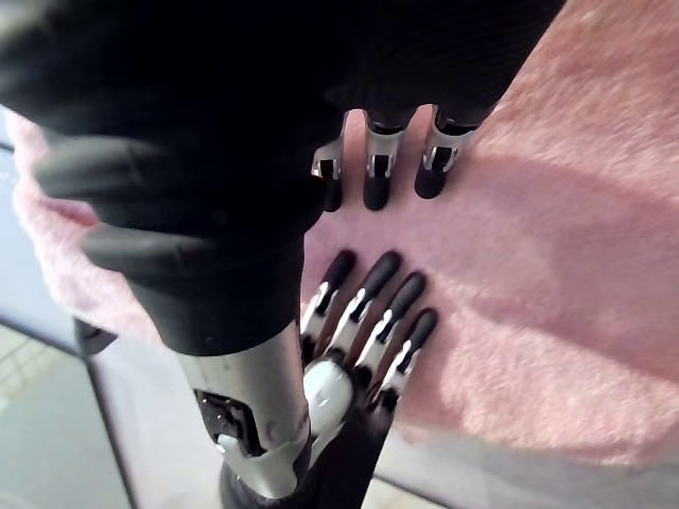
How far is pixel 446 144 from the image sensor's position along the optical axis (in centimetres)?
12.9

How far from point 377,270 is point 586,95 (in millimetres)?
129

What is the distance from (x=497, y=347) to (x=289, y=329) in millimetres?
192

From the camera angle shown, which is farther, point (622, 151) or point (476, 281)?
point (476, 281)

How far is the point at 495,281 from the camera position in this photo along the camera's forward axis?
0.638 feet

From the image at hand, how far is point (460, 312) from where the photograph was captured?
0.701 ft

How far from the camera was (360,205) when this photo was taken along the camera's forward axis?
18.7cm

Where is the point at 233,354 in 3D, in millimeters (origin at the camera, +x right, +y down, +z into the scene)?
(-21, 19, 69)

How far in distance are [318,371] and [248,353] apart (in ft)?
0.405

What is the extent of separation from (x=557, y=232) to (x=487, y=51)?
0.437ft

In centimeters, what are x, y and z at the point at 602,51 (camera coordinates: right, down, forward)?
(10.2, -8.1, 11.8)

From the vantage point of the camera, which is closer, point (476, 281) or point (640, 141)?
point (640, 141)

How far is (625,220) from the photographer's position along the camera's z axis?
0.154 m

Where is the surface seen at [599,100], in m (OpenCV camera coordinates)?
(0.110, -0.068, 0.129)

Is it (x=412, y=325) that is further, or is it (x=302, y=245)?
(x=412, y=325)

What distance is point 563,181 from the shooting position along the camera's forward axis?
0.153 meters

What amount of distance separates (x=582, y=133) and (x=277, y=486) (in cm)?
18.6

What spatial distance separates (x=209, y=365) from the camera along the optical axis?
69mm

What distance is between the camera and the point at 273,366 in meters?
0.076

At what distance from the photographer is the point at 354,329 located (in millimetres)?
207

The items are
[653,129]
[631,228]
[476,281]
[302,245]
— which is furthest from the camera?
[476,281]

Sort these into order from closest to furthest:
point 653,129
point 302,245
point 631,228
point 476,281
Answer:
point 302,245 → point 653,129 → point 631,228 → point 476,281

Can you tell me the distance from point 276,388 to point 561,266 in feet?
0.558
